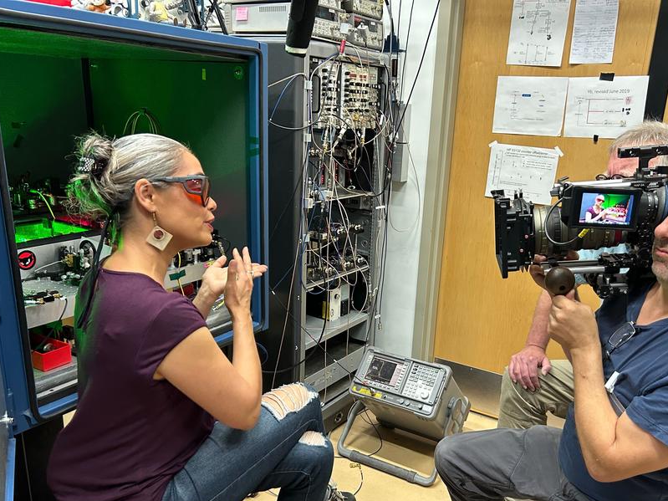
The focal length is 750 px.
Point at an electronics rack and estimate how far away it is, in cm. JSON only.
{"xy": [323, 215], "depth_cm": 265.5}
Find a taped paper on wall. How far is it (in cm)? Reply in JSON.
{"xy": [604, 106], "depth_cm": 258.1}
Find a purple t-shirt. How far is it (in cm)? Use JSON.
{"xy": [125, 415], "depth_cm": 161.6}
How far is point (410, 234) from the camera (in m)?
2.98
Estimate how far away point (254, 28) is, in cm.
242.9
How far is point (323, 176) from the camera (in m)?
2.56
